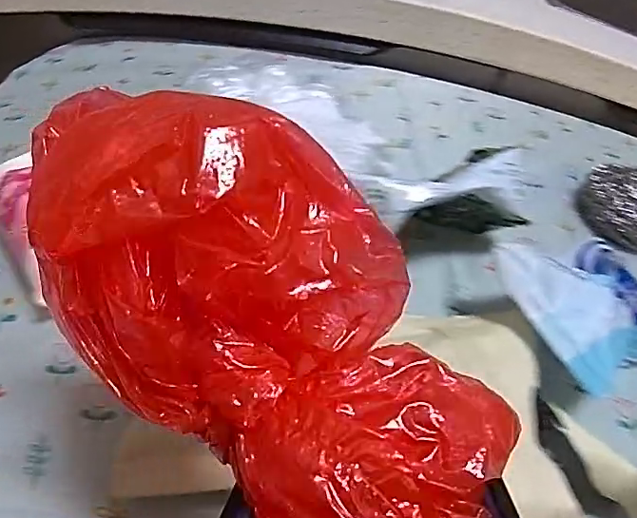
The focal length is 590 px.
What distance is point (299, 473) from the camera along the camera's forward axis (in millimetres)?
92

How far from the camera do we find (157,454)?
19.9 cm

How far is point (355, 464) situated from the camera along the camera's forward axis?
0.093 metres

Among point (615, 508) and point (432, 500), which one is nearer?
point (432, 500)

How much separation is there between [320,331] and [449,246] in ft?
0.790

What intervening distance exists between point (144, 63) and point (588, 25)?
42.8 centimetres

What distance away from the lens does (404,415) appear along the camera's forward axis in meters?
0.102

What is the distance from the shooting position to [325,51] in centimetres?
49.4

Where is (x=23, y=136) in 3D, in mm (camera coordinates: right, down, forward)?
(-212, -93, 378)

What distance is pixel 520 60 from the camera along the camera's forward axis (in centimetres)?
47.6

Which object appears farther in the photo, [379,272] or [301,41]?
[301,41]

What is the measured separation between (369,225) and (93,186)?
55 mm

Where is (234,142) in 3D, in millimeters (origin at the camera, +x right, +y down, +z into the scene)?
(-16, -22, 109)

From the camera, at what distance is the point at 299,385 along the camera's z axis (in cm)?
10.4

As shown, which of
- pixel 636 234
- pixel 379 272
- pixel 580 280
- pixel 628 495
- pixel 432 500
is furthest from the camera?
pixel 636 234

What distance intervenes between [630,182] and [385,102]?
0.652 ft

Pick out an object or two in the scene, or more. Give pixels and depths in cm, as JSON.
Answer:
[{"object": "red plastic bag", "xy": [269, 383], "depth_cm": 10.3}]

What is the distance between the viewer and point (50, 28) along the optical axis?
47.7 centimetres
